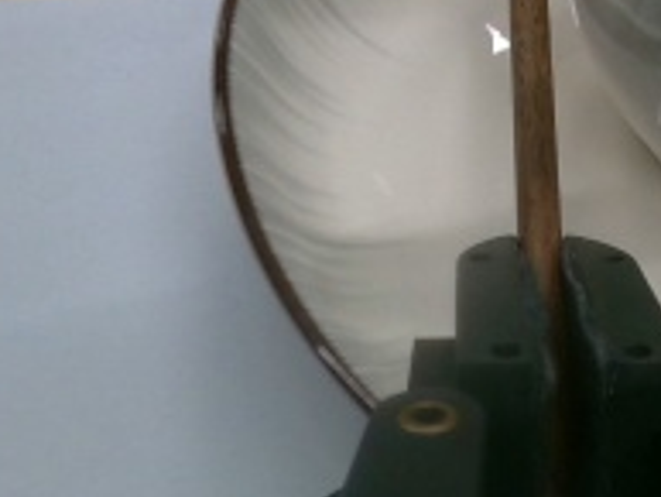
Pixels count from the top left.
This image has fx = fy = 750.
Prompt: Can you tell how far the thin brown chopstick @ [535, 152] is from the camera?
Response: 11.5 centimeters

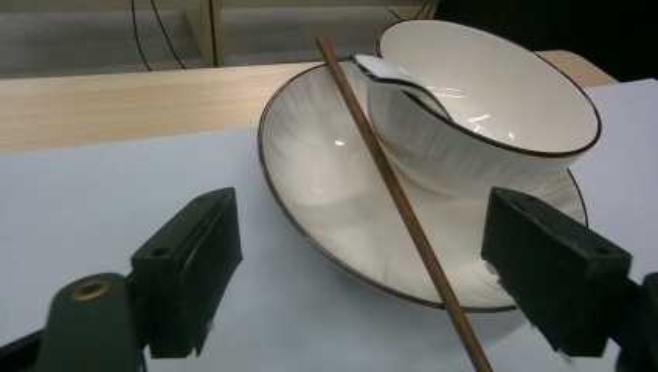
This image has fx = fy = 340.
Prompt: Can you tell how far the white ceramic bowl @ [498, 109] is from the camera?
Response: 20.3 centimeters

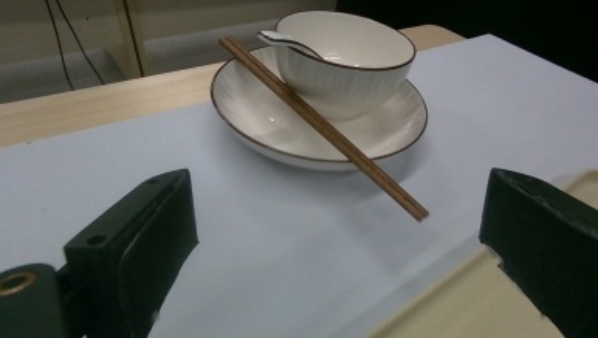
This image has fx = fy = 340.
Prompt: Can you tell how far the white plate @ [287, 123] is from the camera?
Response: 28.4 centimeters

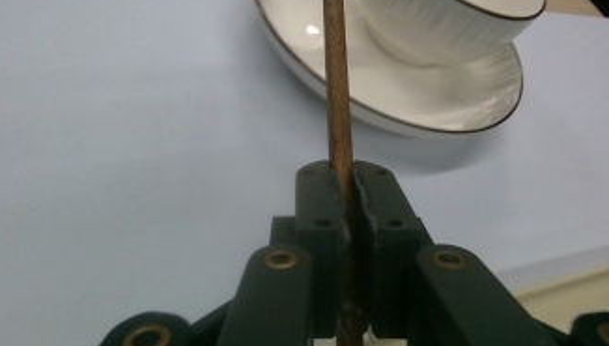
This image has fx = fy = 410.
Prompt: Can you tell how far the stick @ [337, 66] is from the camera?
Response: 11.7 centimeters

